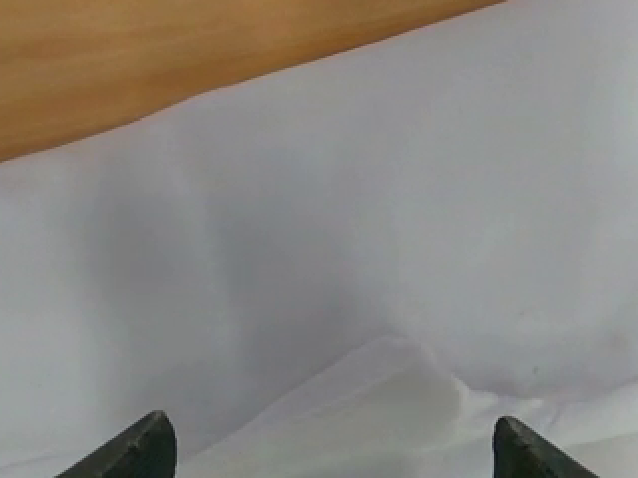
Pixel [422, 366] — depth? Tell me briefly.
Answer:
0.190 m from the camera.
Pixel [376, 33] — depth? Tell me briefly.
Answer:
0.190 m from the camera.
Pixel [107, 21] — depth? Tell me briefly.
Answer:
0.188 m from the camera.
Pixel [241, 123] — depth? Tell me briefly.
Answer:
0.187 m from the camera.
Pixel [356, 187] — depth? Tell me briefly.
Answer:
0.188 m from the camera.
Pixel [19, 185] — depth? Tell me briefly.
Answer:
0.187 m from the camera.
Is pixel [614, 1] less than 0.1 m out from the lens? Answer yes or no.
Answer:
no
distance from pixel [19, 185] to pixel [376, 33]? Tell me briefly.
Answer:
Somewhere around 0.091 m.
